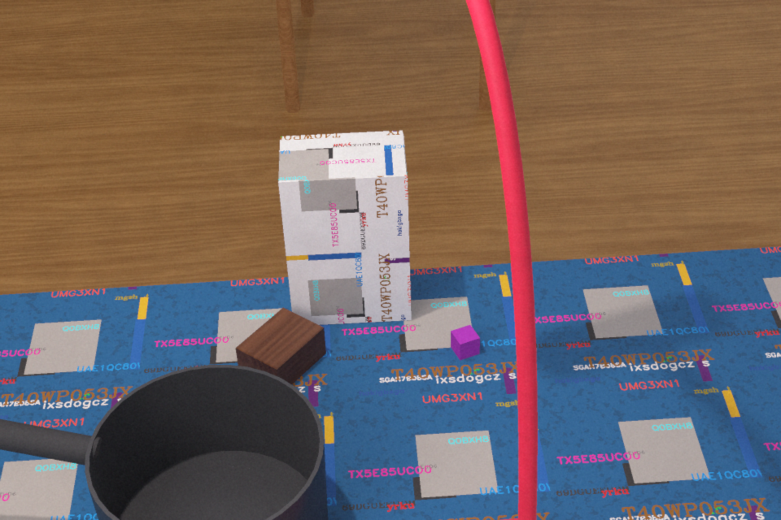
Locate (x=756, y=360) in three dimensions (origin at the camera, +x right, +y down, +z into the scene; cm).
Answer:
(31.3, 8.6, 112.1)

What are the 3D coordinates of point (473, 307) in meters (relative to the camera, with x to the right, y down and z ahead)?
(0.075, 0.043, 1.184)

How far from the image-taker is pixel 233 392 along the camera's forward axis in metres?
1.013

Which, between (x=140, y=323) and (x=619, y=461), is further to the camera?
(x=140, y=323)

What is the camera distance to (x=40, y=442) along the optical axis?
93.9 centimetres

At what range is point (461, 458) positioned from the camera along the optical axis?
1045 millimetres

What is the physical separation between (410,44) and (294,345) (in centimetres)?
174.6

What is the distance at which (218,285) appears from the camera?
47.97 inches

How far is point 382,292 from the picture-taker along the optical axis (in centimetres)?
115.0

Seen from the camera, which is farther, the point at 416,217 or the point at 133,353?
the point at 416,217

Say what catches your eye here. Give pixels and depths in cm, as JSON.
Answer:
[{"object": "box", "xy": [346, 226], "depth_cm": 110.1}]

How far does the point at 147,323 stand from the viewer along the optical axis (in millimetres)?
1180

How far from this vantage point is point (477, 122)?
2.529 metres

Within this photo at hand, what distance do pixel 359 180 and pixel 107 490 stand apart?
0.316m

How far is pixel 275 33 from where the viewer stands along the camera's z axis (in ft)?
9.239

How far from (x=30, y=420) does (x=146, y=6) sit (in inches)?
78.03

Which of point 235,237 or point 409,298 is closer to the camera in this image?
point 409,298

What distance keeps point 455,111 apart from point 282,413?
1621 mm
